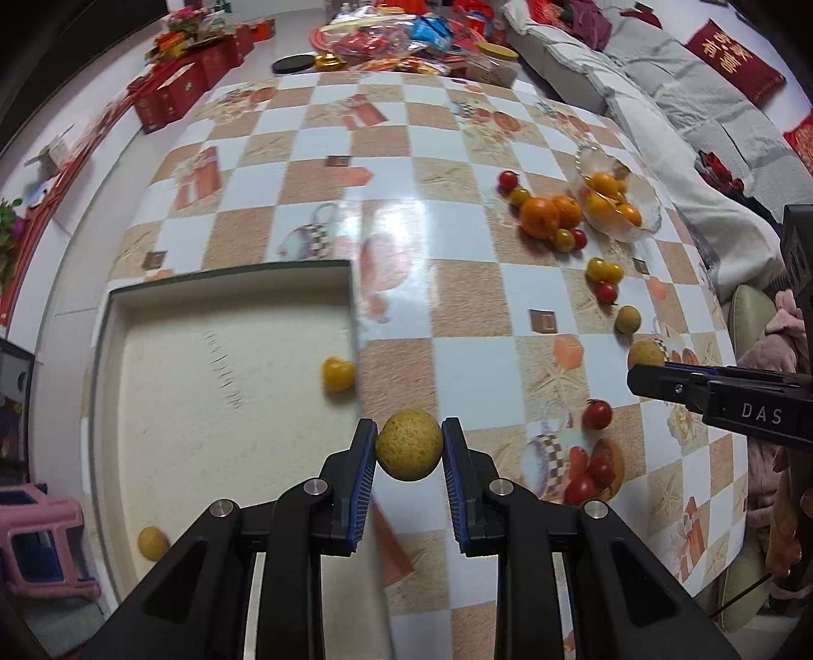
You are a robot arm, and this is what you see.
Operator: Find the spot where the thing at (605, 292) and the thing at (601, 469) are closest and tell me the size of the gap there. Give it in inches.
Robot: 5 inches
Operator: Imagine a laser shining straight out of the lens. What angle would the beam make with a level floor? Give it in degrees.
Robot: 67 degrees
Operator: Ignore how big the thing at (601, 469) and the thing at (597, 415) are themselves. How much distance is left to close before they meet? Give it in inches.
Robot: 1 inch
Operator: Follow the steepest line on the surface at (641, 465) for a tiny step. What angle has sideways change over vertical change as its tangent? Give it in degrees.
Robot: 90 degrees
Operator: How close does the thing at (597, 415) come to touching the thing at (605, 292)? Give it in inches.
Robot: 4 inches
